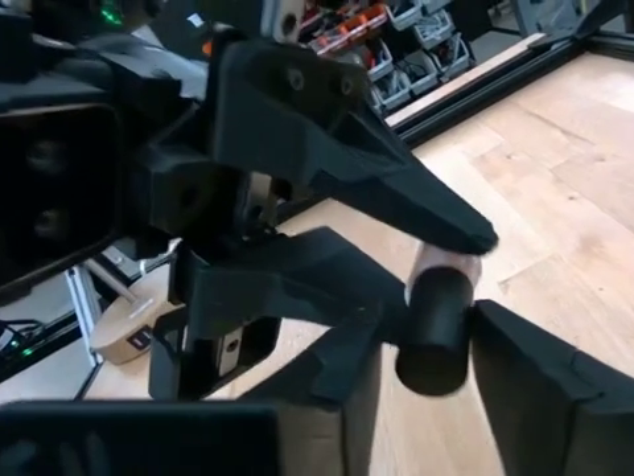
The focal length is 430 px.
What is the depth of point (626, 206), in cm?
30.4
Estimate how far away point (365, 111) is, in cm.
13.9
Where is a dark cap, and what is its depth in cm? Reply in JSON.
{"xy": [433, 324], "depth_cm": 9.2}
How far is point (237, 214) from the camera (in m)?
0.14
